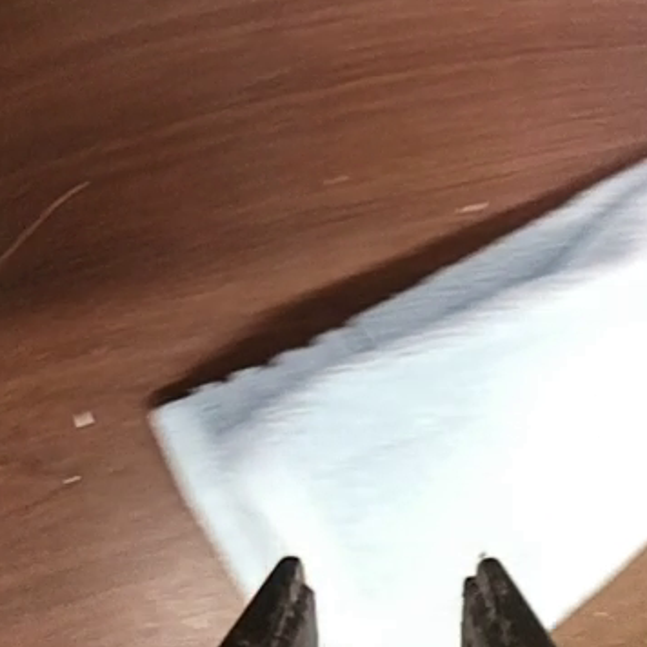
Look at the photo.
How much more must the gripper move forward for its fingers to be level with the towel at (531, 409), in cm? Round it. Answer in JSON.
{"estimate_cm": 12}
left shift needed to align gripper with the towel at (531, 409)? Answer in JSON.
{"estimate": false}
